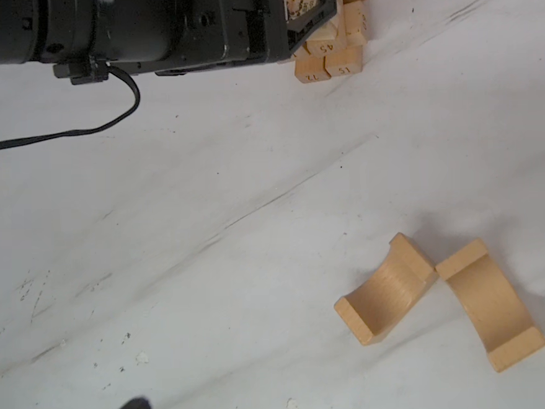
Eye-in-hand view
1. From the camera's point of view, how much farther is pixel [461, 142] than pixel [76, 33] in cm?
approximately 8 cm
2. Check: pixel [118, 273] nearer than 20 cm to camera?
no
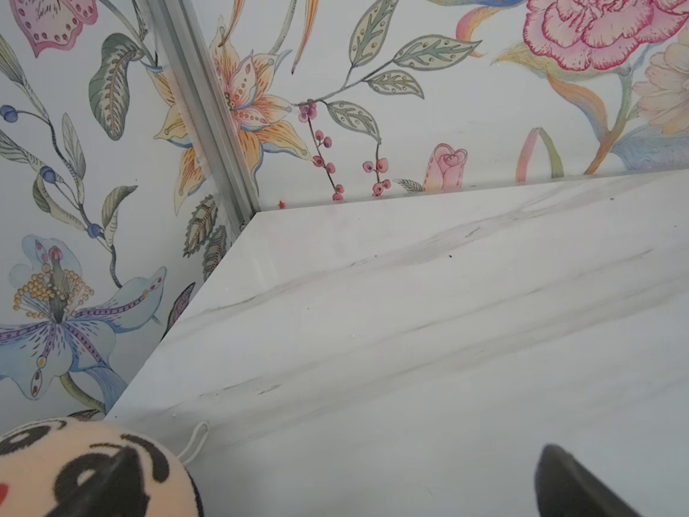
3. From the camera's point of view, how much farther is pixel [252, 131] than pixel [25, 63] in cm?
approximately 21 cm
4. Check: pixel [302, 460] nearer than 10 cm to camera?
no
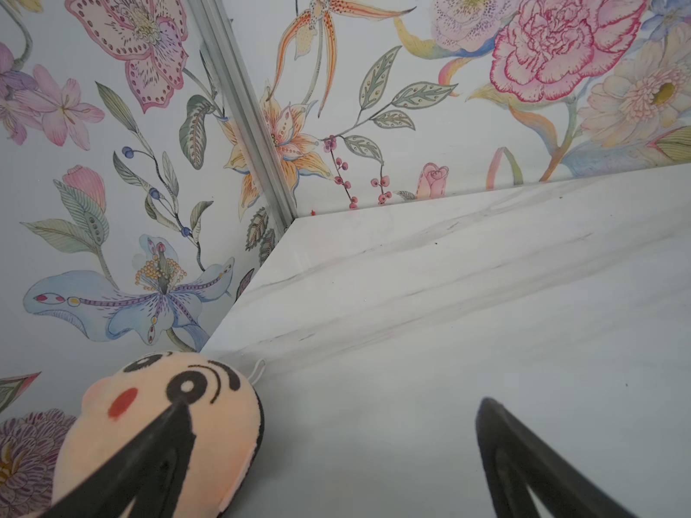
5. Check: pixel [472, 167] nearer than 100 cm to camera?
yes
